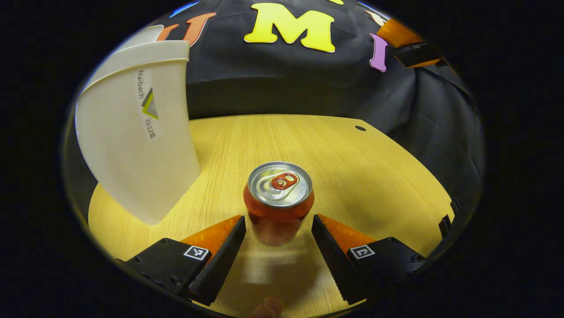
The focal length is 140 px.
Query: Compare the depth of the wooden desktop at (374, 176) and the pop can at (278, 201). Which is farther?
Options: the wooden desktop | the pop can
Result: the wooden desktop
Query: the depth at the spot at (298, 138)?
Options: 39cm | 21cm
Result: 39cm
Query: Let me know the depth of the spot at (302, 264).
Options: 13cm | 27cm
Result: 13cm
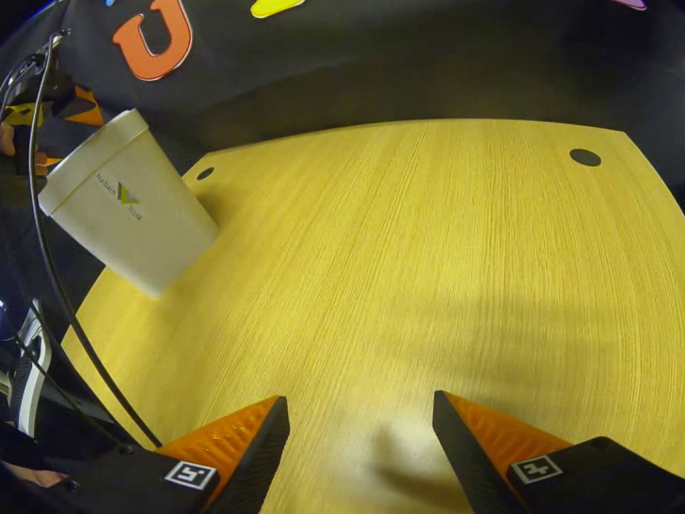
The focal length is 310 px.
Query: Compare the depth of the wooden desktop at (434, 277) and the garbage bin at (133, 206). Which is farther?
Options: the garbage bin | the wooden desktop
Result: the garbage bin
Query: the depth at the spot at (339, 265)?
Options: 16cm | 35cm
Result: 35cm
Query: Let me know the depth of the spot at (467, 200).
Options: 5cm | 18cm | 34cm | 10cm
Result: 34cm
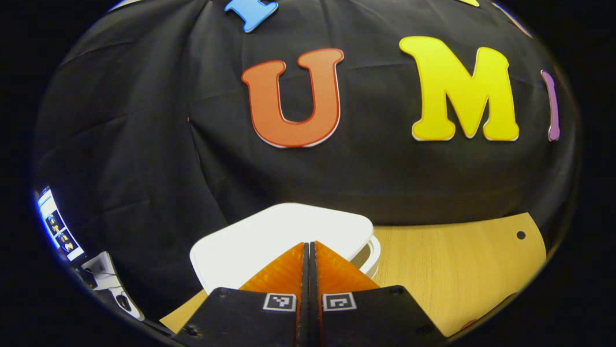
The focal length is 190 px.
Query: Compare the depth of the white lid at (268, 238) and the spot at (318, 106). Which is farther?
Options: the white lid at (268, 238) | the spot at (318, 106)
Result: the spot at (318, 106)
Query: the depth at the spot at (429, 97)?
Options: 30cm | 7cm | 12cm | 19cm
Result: 30cm
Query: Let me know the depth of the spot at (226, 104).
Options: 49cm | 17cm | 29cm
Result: 49cm
